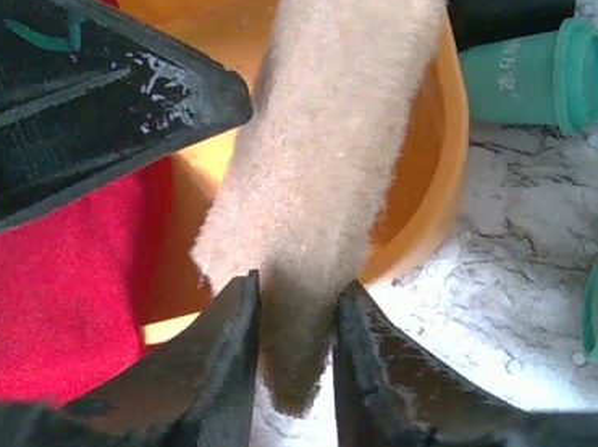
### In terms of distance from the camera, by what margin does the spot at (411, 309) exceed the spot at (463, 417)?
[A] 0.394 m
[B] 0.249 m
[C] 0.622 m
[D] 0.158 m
[D] 0.158 m

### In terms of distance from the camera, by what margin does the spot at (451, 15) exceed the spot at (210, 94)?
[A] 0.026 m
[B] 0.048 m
[B] 0.048 m

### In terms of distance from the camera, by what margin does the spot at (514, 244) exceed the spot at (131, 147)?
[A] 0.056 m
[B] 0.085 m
[A] 0.056 m

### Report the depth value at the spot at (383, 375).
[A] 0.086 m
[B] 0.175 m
[A] 0.086 m

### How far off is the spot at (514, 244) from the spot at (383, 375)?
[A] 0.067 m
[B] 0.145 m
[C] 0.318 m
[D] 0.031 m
[B] 0.145 m

